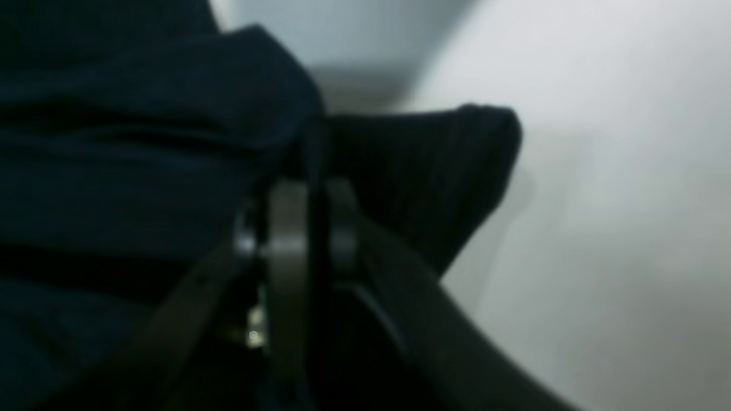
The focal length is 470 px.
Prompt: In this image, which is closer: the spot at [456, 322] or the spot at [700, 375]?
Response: the spot at [456, 322]

